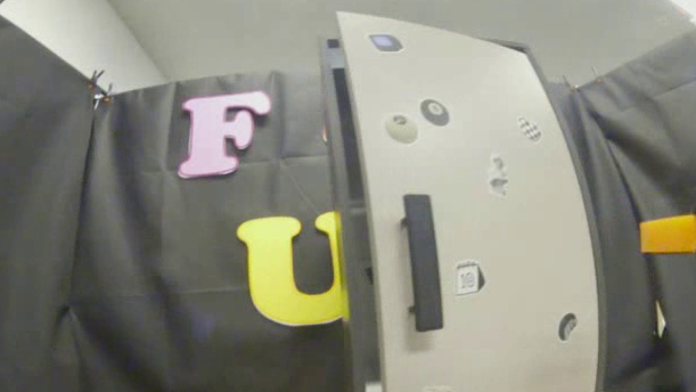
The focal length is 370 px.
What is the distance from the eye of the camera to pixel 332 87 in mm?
642

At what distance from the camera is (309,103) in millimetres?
1311

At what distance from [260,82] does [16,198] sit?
992mm

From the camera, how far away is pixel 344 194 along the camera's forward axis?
21.71 inches

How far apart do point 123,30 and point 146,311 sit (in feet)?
8.499

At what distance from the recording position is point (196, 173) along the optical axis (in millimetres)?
1102

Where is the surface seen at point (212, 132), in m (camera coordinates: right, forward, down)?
(-0.461, 1.192, -0.263)

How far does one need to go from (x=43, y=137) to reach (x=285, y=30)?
7.138 ft

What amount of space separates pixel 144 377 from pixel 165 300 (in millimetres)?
275

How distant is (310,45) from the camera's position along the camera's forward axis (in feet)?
9.012

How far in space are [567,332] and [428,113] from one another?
1.315ft

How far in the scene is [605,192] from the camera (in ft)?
3.757

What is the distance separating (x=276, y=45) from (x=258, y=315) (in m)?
2.587

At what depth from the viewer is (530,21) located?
2.191m

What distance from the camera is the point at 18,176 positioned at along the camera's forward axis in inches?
28.64

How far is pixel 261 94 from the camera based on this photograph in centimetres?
130.8

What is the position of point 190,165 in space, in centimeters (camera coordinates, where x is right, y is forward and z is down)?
(-50.8, 111.5, -12.6)

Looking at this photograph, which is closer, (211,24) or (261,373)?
(261,373)

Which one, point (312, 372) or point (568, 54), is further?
point (568, 54)

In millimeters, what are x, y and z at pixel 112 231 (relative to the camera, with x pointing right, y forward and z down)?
(-719, 945, 101)

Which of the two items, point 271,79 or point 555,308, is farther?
point 271,79

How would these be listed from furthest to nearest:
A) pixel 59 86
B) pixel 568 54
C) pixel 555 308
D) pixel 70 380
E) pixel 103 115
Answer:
pixel 568 54, pixel 103 115, pixel 59 86, pixel 70 380, pixel 555 308

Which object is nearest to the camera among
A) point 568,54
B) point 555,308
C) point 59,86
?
point 555,308
